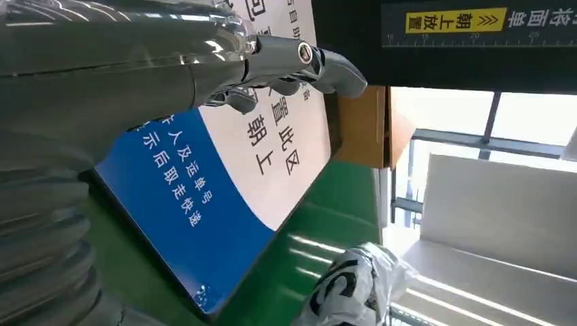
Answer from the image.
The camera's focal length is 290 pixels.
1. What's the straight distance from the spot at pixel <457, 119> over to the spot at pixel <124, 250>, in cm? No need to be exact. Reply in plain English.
The spot at pixel <457, 119> and the spot at pixel <124, 250> sit about 242 centimeters from each other.
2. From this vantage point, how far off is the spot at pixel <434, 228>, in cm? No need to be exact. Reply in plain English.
Measured from the camera, the spot at pixel <434, 228> is 248 centimeters away.
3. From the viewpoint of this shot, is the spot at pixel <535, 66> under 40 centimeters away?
yes
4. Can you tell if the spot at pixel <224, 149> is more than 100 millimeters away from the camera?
yes
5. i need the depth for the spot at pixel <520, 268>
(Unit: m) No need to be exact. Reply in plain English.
The camera sees the spot at pixel <520, 268> at a depth of 2.26 meters.
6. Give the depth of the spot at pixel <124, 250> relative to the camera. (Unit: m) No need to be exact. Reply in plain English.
The distance between the lens and the spot at pixel <124, 250> is 0.23 meters.
